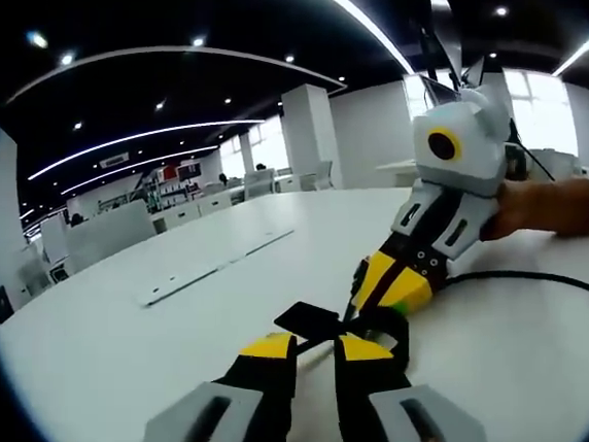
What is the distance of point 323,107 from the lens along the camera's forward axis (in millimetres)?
4139

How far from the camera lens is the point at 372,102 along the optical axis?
171.10 inches

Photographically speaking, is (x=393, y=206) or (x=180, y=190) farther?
(x=180, y=190)

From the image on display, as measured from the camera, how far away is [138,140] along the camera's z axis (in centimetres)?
431.7

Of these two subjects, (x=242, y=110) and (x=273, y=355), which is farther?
(x=242, y=110)

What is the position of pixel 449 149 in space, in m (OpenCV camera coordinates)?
(0.107, -0.052, 0.119)

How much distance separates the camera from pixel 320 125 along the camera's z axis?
13.426 ft

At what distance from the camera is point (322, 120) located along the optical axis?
13.581 feet

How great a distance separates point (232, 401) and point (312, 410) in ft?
0.198

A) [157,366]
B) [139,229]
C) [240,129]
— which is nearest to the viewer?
[157,366]

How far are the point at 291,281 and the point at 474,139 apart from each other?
0.709 feet

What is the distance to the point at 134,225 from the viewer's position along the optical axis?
766 mm

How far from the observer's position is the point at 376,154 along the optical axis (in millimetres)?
4697

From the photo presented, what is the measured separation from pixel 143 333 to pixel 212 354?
103mm

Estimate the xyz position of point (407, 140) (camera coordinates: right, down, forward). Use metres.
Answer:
(2.431, -1.800, 4.086)

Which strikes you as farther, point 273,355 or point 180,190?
point 180,190

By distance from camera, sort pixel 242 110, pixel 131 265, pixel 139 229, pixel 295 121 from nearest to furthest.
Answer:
pixel 131 265 → pixel 139 229 → pixel 295 121 → pixel 242 110

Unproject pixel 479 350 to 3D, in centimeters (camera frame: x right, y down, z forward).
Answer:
(11.4, 8.0, 8.0)

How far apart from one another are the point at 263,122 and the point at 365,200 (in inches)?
240.75

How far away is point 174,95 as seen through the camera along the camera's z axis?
311.3cm

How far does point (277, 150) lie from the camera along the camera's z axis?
589.7cm

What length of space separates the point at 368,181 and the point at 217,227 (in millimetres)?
4995

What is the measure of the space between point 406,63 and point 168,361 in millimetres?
4532
